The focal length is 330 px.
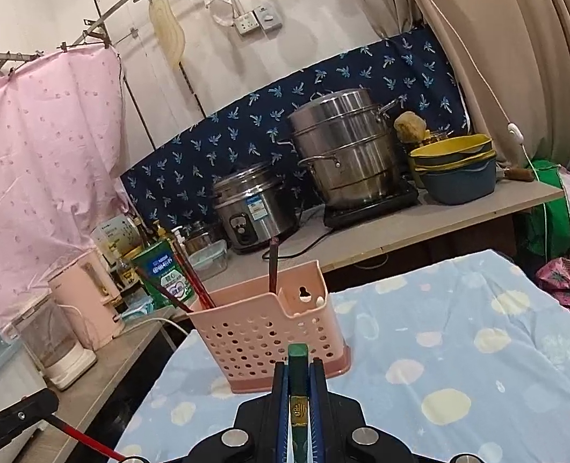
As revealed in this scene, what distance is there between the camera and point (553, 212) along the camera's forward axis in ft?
2.259

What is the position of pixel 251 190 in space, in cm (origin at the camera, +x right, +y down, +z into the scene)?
(-10.4, -12.9, 104.4)

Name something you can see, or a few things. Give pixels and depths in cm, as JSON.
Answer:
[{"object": "blue tablecloth", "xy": [511, 386], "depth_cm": 25.9}, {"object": "red chopstick", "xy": [89, 440], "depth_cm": 16.8}, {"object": "green chopstick", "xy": [297, 359], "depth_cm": 10.6}]

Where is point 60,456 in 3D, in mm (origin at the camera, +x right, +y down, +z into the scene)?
(-385, 347, 363)

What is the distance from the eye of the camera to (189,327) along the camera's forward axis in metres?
0.852

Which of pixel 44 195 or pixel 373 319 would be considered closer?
pixel 373 319

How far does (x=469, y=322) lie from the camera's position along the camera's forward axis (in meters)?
0.387

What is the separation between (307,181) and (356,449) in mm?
1277

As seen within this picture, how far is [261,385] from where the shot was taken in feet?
1.421

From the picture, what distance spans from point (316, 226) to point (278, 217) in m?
0.127

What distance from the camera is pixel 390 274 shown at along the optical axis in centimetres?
80.5

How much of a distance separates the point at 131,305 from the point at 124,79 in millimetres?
1082

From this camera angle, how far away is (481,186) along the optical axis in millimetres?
730

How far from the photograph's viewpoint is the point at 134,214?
1.454m

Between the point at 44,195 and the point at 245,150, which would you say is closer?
the point at 44,195

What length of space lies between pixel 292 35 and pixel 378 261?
102.3 cm

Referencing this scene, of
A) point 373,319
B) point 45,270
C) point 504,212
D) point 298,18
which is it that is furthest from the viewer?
point 298,18

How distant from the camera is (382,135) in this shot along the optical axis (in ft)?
2.900
